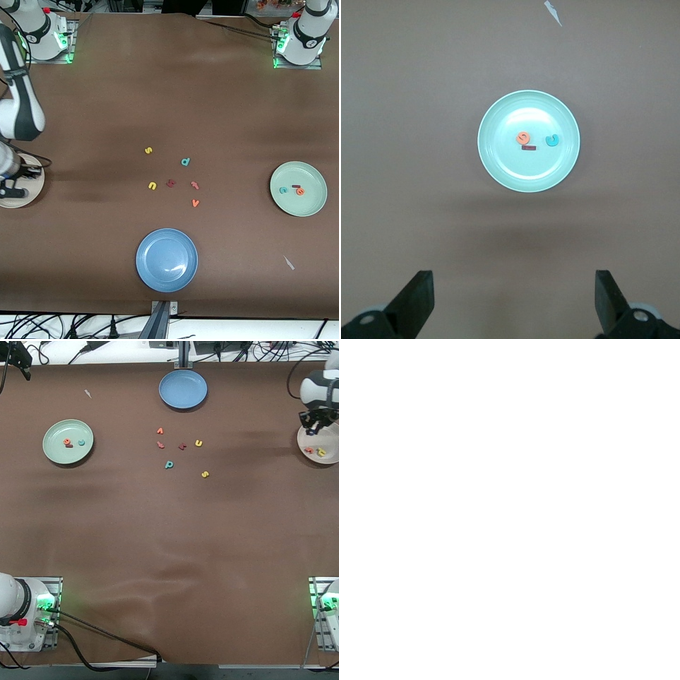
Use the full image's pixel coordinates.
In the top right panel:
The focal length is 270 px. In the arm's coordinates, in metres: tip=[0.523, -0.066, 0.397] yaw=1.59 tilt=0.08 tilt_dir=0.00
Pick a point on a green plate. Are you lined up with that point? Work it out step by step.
Green plate: at (502, 162)
Spot straight below the gripper: (527, 170)
Error right in the picture: about -0.051 m
Error up in the picture: about 0.016 m
Picture right, in the arm's axes = (cos(yaw), sin(yaw)) = (cos(1.59), sin(1.59)) = (-0.019, 1.000)
Picture up, in the arm's axes = (-sin(yaw), cos(yaw)) = (-1.000, -0.019)
Move = error right * picture right + error up * picture up = -0.051 * (-0.019, 1.000) + 0.016 * (-1.000, -0.019) = (-0.015, -0.051) m
New position = tip + move = (0.523, -0.066) + (-0.015, -0.051) = (0.508, -0.117) m
Distance to move = sqrt((-0.015)^2 + (-0.051)^2) = 0.053 m
Lined up (within 0.02 m)? 0.053 >= 0.02, so no
